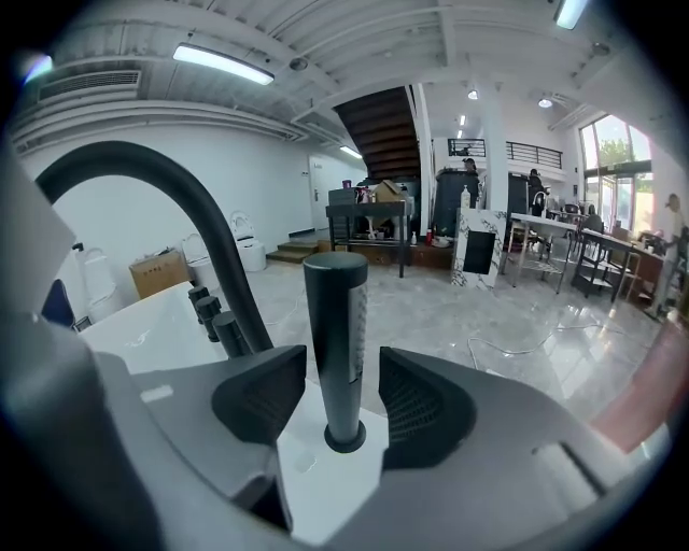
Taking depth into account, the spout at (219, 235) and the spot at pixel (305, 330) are 4 feet apart.
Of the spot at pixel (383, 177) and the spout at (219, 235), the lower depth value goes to the spout at (219, 235).
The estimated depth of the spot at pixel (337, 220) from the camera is 9 feet.
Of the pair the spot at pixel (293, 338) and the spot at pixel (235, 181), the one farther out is the spot at pixel (235, 181).
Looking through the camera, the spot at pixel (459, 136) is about 16 feet away.
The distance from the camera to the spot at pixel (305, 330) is 4 feet.
